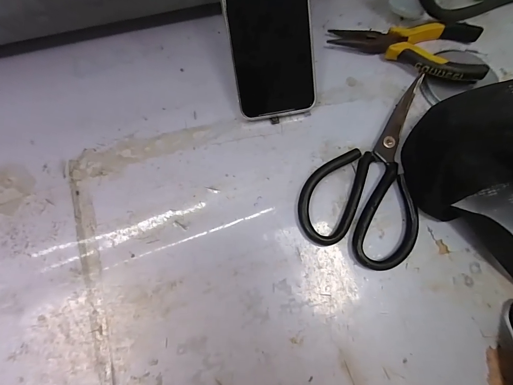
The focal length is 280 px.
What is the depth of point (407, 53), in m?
0.29
